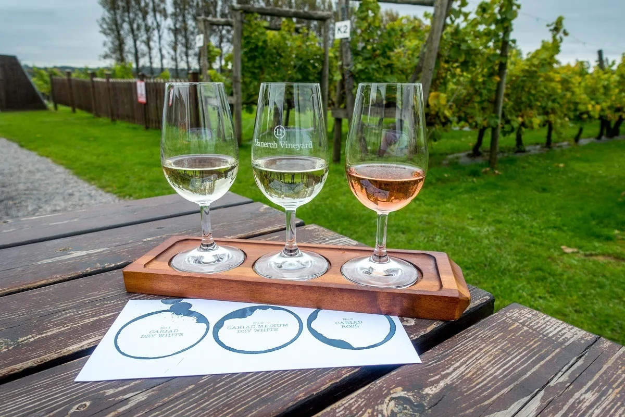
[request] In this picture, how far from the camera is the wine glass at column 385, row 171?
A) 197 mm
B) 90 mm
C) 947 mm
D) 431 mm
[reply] D)
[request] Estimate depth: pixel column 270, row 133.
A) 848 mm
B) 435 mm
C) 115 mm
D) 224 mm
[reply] B)
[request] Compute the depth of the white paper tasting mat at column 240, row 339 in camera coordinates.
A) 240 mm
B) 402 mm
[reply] B)
